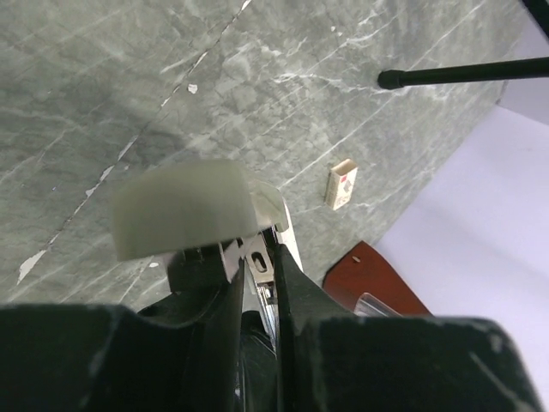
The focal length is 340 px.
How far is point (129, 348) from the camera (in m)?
0.04
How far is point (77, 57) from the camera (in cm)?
14.9
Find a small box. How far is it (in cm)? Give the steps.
Pixel: (341, 178)
Opposite edges: (335, 210), (346, 159)
Size in pixels = sqrt((346 - 335)**2 + (210 - 159)**2) = 52 px
Physical size ~ 6.1 cm
Depth = focal length * physical size / size in pixels = 340 * 6.1 / 52 = 39.9 cm
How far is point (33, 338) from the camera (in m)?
0.03
